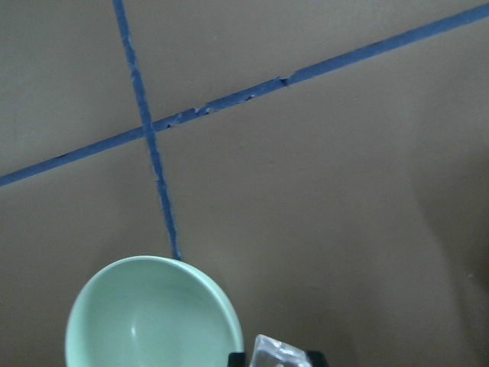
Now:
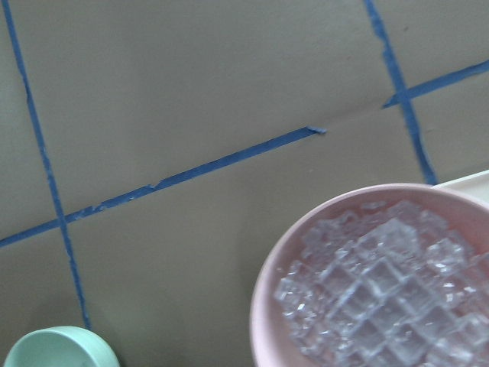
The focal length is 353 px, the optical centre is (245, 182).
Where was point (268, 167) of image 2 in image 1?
[459, 48]
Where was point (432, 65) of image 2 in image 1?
out of view
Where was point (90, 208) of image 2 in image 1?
[190, 111]
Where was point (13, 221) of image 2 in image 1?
[79, 132]
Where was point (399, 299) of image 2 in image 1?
out of view
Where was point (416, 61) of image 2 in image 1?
out of view
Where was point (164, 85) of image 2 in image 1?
out of view
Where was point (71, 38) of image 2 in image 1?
out of view
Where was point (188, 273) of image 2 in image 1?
[332, 193]
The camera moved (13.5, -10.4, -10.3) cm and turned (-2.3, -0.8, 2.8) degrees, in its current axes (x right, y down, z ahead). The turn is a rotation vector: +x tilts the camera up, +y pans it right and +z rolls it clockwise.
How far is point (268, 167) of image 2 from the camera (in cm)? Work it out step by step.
Same point in image 1: (459, 48)
Lens distortion: small
Corrected for the turn = (459, 48) rotated by (2.3, 0.8, -2.8) degrees = (462, 20)
Shift in x = 462 - 268 = 194 px
Pixels from centre = 462 - 245 = 217 px
Depth = (focal length * move right - pixels from centre * move ahead) / shift = (353 * 13.5 - 217 * (-10.3)) / 194 = (4765.5 - (-2235.1)) / 194 = 7000.6 / 194 = 36.1 cm
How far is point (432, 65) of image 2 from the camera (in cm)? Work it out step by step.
Same point in image 1: out of view, so can't triangulate
Estimated depth ~ 32.2 cm
